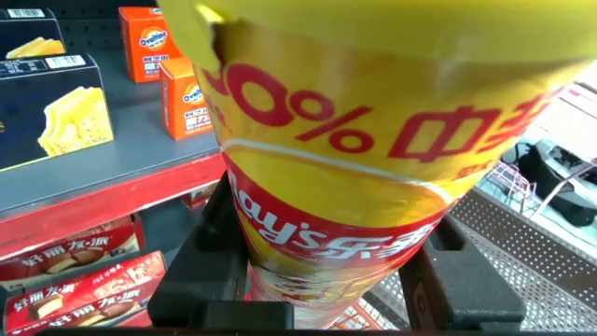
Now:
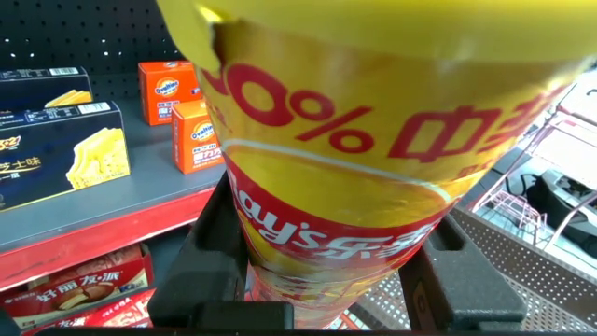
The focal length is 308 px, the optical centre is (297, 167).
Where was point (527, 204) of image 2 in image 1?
[518, 173]
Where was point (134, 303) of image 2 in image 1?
[126, 270]
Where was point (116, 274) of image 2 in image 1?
[105, 240]
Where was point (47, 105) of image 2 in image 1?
[8, 55]
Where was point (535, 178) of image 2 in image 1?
[529, 147]
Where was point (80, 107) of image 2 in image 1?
[48, 61]
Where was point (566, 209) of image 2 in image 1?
[556, 179]
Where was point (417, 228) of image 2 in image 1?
on the gripper
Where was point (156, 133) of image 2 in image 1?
[142, 91]
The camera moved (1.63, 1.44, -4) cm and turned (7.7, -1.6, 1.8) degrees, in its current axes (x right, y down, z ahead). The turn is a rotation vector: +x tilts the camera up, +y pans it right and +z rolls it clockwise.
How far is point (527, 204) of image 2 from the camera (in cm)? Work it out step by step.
Same point in image 1: (518, 173)
Lens distortion: small
Without the rotation = (518, 173) rotated by (-7.7, 1.6, -1.8) degrees = (534, 208)
Disparity in x = 534 - 527 = 7 px, too small to triangulate
Depth ≈ 187.5 cm
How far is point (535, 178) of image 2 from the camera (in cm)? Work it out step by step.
Same point in image 1: (529, 147)
Lens distortion: small
Without the rotation = (529, 147) rotated by (-7.7, 1.6, -1.8) degrees = (542, 181)
Disparity in x = 542 - 535 = 7 px, too small to triangulate
Depth ≈ 203.5 cm
